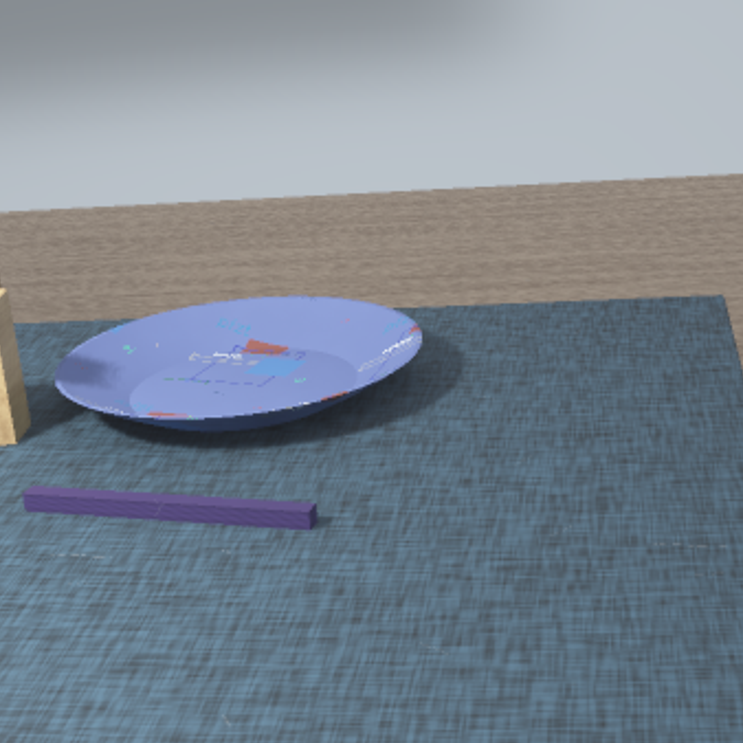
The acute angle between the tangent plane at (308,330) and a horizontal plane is 29 deg.
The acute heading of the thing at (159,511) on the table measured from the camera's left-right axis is 19 deg.
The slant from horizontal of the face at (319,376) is 0 deg.
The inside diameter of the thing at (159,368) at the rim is 0.210 metres.
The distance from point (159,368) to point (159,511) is 0.219 metres.
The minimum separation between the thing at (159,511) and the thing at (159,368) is 0.059 metres.
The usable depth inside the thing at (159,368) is 0.022 metres.
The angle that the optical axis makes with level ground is 19 deg.
